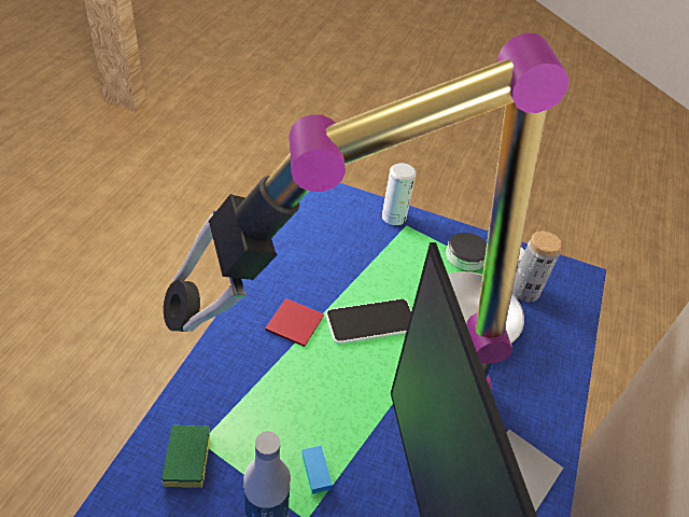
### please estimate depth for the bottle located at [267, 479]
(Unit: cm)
79.7

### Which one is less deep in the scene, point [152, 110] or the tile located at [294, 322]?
tile located at [294, 322]

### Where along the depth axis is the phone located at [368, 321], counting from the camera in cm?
119.2

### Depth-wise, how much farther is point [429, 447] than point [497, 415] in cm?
19.7

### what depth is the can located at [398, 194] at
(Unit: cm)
132.5

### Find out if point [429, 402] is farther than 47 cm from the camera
Yes

